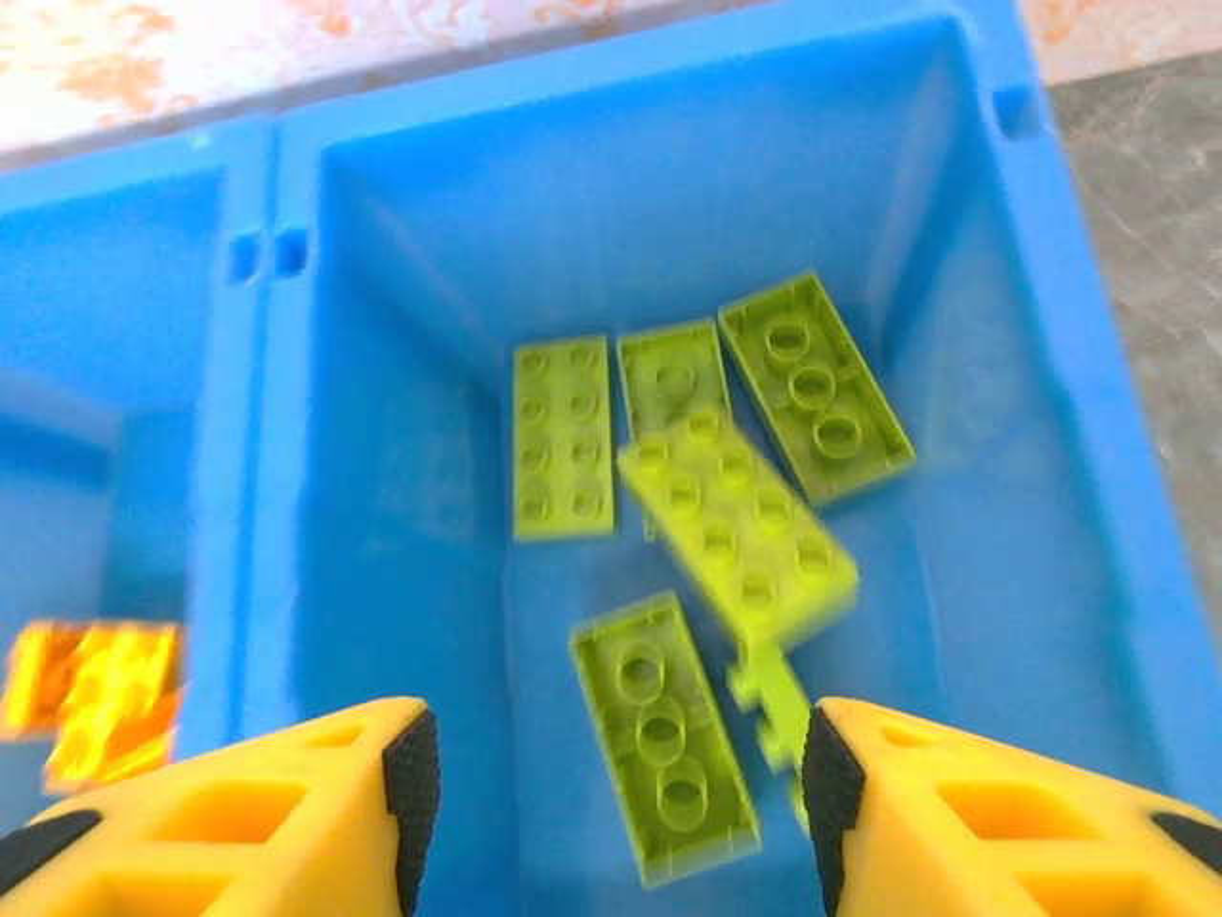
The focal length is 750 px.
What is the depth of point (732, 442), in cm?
19.8
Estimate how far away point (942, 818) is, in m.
0.062
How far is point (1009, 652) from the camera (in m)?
0.159
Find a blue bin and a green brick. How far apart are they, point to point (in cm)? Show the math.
Blue bin: at (134, 295), depth ≈ 20.3 cm
Green brick: at (673, 765), depth ≈ 19.2 cm
Offset in the image plane ≈ 19.2 cm
Depth offset = 20.3 - 19.2 = 1.1 cm
Distance = sqrt(offset in the image plane^2 + depth offset^2) = sqrt(19.2^2 + 1.1^2) = 19.2 cm
